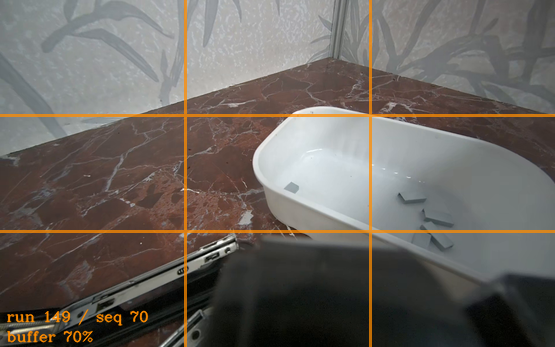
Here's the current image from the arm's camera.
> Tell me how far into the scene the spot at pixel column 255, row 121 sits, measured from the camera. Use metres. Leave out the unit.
0.384
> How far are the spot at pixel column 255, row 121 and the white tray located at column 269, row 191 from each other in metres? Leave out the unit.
0.232
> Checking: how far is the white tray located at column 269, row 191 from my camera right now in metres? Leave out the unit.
0.182
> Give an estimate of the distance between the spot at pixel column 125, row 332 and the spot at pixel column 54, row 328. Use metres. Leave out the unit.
0.042
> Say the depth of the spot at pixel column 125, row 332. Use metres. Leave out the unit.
0.148
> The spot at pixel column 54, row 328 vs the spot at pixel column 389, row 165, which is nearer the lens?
spot at pixel column 54, row 328
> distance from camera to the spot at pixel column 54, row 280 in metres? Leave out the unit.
0.185
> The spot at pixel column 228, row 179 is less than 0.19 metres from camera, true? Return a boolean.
False
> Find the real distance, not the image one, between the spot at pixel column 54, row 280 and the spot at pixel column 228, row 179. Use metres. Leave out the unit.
0.190
